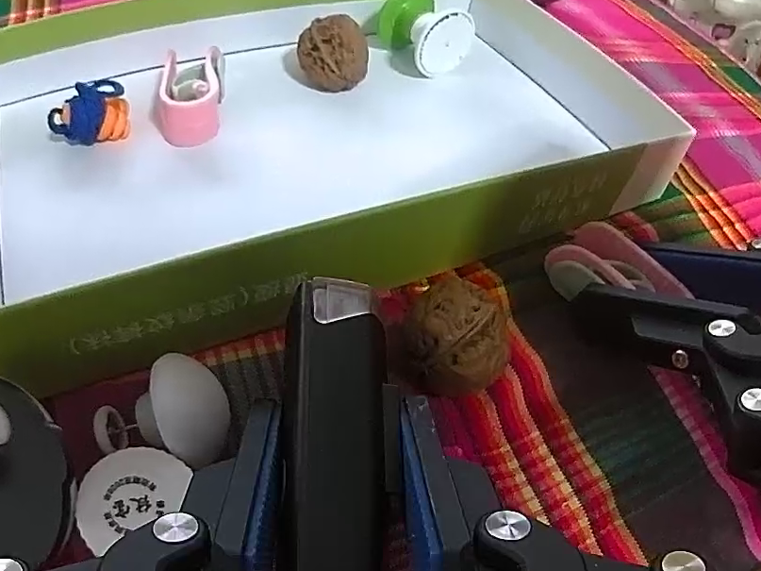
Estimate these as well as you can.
The real-world width of the walnut at 329,49 is close to 2.8 centimeters.
Between the walnut at 329,49 and the blue-orange toy, the more distant from the lens is the walnut.
The vector from the green-and-white box at 104,258 to the pink clip at 188,95 has a length of 7.3 centimeters.
